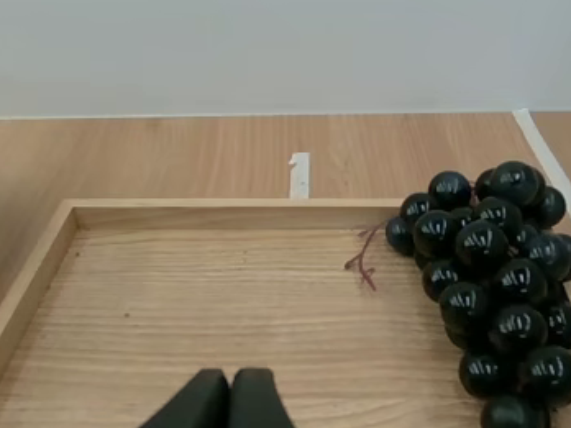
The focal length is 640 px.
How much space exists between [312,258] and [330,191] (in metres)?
0.08

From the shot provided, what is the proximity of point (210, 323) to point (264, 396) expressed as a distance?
7.55 inches

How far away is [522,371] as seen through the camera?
0.711 ft

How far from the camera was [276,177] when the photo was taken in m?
0.41

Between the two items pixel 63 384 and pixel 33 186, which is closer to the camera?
pixel 63 384

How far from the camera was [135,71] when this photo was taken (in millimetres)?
472

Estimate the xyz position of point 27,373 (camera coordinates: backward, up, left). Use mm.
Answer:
(-274, -68, 111)

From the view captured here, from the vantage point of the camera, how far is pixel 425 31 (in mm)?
443

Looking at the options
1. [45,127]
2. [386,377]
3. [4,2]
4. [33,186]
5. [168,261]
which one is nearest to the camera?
[386,377]

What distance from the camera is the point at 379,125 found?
0.47 meters

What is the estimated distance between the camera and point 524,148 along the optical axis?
1.407 ft

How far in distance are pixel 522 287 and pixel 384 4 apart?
26.1 cm

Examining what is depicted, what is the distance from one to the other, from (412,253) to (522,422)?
0.13 metres

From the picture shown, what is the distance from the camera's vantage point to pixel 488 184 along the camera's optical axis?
0.32 m

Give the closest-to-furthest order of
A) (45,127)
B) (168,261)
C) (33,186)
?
(168,261), (33,186), (45,127)

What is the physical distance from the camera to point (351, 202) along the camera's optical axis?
343 mm

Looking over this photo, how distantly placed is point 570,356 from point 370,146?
0.815 ft

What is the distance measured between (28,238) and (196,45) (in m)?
0.18

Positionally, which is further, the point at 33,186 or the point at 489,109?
the point at 489,109

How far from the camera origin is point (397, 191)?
394 millimetres

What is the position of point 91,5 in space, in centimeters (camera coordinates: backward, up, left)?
(-44.4, 14.4, 13.4)

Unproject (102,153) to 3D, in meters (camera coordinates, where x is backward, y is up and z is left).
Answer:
(-0.449, 0.042, 0.127)

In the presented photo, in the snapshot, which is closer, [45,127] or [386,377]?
[386,377]
